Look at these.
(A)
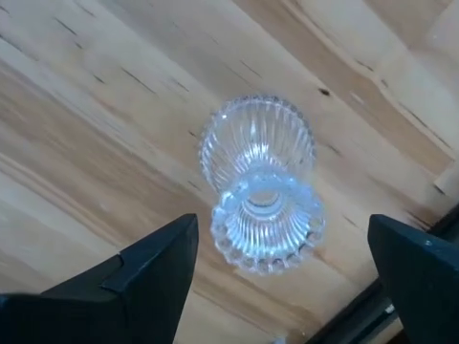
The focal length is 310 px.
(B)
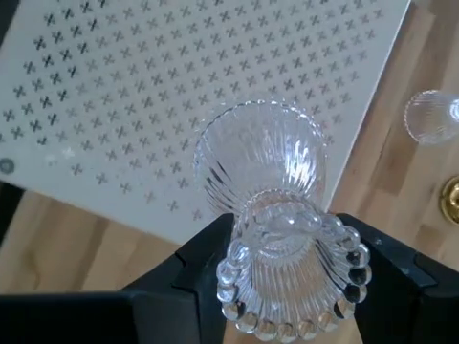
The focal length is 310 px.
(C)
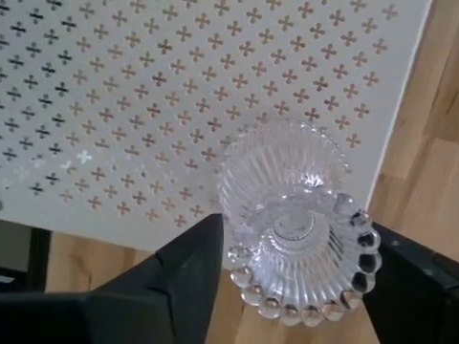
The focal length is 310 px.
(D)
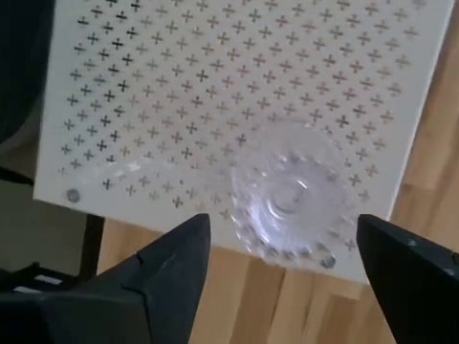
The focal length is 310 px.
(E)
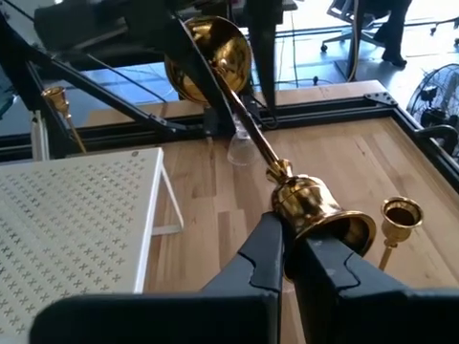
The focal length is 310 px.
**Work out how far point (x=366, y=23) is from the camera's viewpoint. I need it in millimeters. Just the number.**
2528

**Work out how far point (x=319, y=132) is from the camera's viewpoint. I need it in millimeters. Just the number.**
668

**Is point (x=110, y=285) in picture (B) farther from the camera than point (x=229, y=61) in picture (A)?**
yes

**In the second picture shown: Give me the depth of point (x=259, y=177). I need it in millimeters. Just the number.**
114

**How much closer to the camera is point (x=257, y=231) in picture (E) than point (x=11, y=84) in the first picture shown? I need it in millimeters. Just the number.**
102

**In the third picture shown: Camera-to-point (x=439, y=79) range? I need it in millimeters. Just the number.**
288

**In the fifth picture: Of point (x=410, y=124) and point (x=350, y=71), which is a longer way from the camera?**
point (x=350, y=71)

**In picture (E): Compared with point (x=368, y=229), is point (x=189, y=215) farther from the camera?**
yes

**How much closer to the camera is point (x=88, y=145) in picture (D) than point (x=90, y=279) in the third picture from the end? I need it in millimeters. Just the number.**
164

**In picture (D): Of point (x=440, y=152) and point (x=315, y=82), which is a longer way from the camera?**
point (x=440, y=152)

